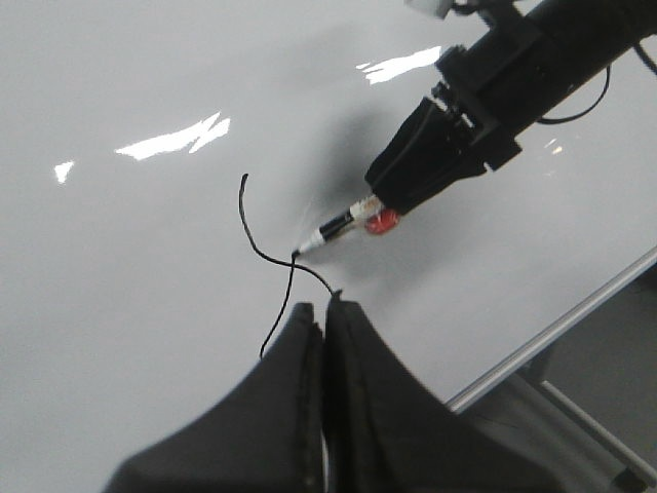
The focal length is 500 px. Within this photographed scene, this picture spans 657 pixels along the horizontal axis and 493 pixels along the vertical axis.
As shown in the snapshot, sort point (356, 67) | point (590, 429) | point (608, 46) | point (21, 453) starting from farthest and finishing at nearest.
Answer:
point (590, 429) > point (356, 67) > point (21, 453) > point (608, 46)

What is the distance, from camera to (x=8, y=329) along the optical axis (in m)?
0.30

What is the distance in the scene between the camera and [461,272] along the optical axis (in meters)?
0.47

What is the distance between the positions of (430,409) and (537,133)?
500 millimetres

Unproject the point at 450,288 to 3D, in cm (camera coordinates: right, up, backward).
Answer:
(11.1, -5.9, -46.3)

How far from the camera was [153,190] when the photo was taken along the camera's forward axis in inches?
13.15

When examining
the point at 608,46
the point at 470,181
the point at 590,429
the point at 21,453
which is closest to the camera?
the point at 608,46

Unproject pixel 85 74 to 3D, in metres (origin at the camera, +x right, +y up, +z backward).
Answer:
(-0.150, 0.092, -0.313)

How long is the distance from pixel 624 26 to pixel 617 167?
36.5 centimetres

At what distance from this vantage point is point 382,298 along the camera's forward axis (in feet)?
1.40

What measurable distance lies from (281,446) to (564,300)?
55.1 centimetres

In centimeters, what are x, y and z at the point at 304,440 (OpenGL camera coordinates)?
(-0.3, -2.7, -6.4)

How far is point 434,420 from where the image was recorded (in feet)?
0.23

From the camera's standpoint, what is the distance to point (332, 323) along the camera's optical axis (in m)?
0.11

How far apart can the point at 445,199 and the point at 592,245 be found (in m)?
0.22

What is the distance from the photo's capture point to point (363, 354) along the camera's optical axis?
93 mm

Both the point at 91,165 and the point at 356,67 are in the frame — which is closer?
the point at 91,165

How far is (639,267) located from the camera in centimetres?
60.1

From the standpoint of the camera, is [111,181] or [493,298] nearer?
[111,181]

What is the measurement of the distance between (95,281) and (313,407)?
281mm

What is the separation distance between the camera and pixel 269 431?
6.4cm

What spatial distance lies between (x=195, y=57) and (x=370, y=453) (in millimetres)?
331

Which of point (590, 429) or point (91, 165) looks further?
point (590, 429)
